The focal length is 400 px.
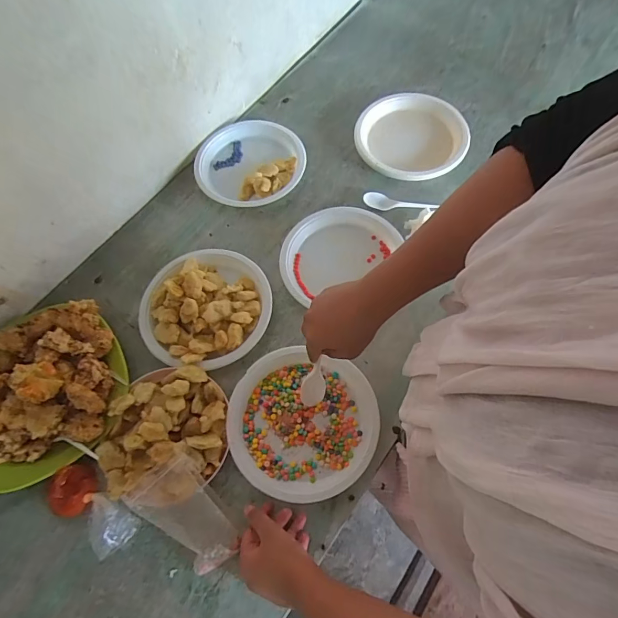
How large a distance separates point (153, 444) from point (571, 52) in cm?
110.8

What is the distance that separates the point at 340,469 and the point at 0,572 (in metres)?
0.45

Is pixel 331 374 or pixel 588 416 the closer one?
pixel 588 416

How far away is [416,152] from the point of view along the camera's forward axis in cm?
79.6

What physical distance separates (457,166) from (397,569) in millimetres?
1059

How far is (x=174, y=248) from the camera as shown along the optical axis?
0.70m

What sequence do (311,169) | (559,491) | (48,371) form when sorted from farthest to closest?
(311,169), (48,371), (559,491)

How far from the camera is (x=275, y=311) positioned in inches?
25.32

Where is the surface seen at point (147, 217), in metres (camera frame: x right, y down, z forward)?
(-0.298, -0.167, 0.731)

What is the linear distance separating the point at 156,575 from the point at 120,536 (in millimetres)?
66

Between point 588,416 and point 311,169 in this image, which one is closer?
point 588,416

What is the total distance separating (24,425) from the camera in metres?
0.52

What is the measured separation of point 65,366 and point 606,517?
0.62 m

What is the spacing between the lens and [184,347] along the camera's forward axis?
597mm

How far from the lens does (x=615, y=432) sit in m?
0.16

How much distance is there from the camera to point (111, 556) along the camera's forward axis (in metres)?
0.50

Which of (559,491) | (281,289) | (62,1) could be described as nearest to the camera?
(559,491)

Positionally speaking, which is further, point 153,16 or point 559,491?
point 153,16

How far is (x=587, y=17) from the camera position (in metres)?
0.91

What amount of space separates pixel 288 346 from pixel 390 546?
33.81 inches

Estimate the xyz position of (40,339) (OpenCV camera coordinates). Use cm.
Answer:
(-37.8, 4.2, 55.9)

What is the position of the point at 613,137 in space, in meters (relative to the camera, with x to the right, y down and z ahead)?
(0.166, -0.094, 0.217)

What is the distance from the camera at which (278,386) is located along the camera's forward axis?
1.914 ft
